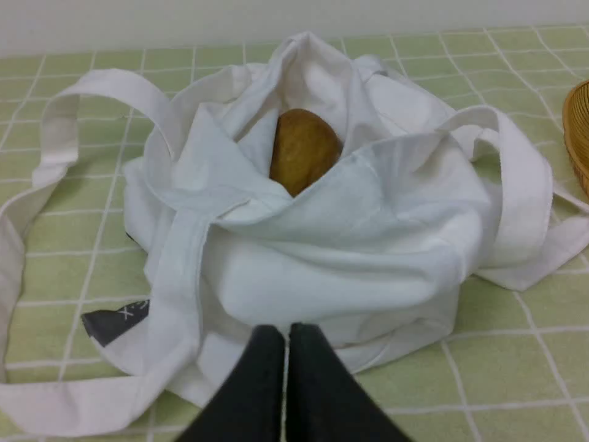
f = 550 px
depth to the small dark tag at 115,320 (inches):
10.5
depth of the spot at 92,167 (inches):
15.5
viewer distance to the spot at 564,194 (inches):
13.5
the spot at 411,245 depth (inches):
9.1
